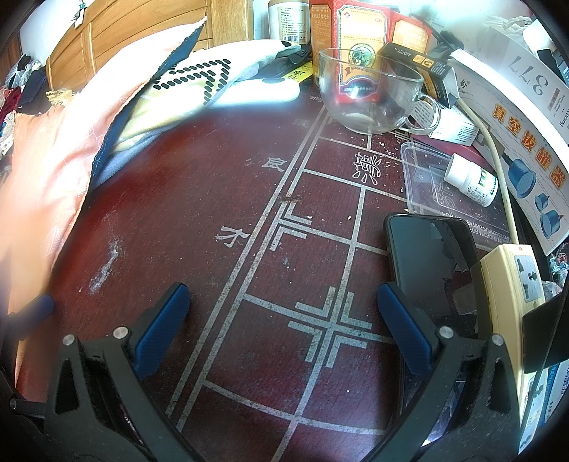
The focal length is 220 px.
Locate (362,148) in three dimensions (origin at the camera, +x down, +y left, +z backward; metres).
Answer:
(-0.074, -0.076, -0.183)

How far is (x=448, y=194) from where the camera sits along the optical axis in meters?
0.15

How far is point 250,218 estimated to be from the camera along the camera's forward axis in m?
0.14

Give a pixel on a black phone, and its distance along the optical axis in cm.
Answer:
(430, 260), 10.8 cm

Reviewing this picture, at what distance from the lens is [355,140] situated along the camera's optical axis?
19.0 cm

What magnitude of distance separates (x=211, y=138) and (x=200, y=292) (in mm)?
148

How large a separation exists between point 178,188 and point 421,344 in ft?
0.59

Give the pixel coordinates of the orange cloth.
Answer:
[46,170]

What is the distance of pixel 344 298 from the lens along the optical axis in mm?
110

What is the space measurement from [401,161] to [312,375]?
0.605 ft

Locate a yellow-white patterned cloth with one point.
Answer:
(184, 89)

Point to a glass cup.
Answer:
(370, 91)

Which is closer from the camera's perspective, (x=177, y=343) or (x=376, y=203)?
(x=177, y=343)

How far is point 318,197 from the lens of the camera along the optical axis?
0.15m

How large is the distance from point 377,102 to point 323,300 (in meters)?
0.17

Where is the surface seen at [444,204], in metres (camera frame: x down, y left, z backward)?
(-0.021, -0.136, -0.145)

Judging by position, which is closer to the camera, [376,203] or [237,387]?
[237,387]

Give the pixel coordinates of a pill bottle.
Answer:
(469, 181)

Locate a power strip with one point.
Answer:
[512, 284]

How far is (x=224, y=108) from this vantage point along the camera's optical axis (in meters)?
0.23

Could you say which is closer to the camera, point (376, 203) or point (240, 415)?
point (240, 415)

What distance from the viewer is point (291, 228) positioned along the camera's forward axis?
13.6 cm

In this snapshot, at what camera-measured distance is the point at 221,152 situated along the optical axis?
0.592ft
